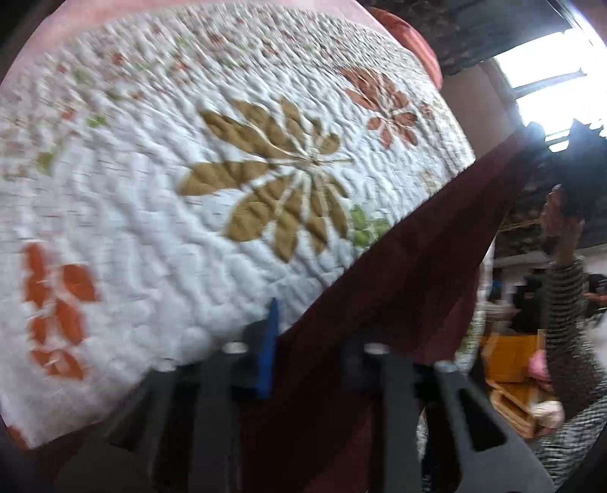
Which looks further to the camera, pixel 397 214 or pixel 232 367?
pixel 397 214

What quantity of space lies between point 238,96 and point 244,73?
27 millimetres

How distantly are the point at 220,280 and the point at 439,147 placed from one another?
0.386 m

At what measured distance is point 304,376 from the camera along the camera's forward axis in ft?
0.312

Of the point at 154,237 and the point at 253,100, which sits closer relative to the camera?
the point at 154,237

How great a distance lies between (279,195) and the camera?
0.134 meters

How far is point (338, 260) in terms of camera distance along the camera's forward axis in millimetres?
156

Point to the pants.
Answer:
(398, 266)

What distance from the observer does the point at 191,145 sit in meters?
0.105

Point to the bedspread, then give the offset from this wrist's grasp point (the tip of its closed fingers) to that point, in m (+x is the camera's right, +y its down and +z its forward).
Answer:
(190, 171), offset (-0.058, -0.075, -0.027)

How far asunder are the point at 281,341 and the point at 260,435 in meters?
0.056

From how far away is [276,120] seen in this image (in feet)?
0.458

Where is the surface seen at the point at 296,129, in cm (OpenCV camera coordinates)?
(-0.6, -8.5, 14.8)

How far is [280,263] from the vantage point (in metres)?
0.129

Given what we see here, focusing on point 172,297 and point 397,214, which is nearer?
point 172,297

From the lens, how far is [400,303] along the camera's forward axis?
0.101 meters

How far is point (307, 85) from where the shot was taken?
0.533 feet

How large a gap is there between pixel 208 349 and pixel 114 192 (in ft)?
0.288

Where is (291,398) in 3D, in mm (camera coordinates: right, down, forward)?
(-7, 72, 96)
